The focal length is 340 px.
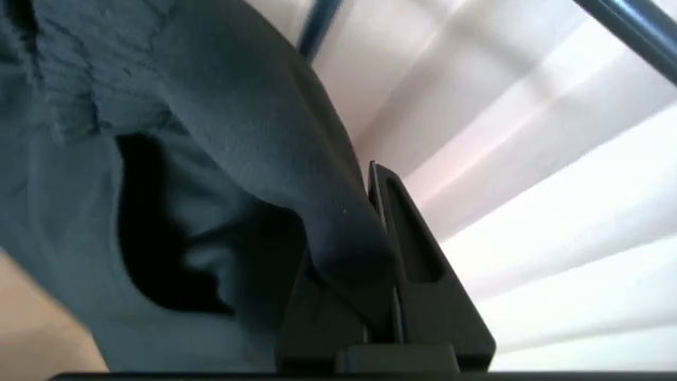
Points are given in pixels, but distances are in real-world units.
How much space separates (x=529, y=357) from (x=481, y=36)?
0.91 metres

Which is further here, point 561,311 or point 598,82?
point 561,311

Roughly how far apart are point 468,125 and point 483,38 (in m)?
0.14

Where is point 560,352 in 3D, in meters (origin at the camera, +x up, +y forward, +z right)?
(-0.411, 0.860, 0.564)

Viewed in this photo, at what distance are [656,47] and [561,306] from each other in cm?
57.9

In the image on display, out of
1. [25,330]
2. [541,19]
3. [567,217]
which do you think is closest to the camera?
[541,19]

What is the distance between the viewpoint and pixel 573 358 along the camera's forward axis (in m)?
0.85

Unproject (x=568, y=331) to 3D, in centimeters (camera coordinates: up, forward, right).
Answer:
(-32.3, 77.7, 52.8)

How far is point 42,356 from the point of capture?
34.44 inches

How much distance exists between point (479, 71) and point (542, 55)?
0.07m

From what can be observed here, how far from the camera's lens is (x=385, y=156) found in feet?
2.17

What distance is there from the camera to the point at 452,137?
56.4cm

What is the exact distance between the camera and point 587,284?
651mm

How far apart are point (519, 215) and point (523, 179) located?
0.277 feet

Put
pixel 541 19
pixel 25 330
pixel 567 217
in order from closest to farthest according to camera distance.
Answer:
pixel 541 19 < pixel 567 217 < pixel 25 330

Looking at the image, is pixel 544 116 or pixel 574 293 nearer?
pixel 544 116

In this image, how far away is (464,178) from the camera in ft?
2.01

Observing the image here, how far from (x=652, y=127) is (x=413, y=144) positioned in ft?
1.05

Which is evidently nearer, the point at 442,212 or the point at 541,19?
the point at 541,19

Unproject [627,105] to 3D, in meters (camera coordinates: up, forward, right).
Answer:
(0.106, 0.422, 0.361)

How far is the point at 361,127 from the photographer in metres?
0.64

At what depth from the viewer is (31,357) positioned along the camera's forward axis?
0.86 m

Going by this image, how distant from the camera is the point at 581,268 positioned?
2.072 feet
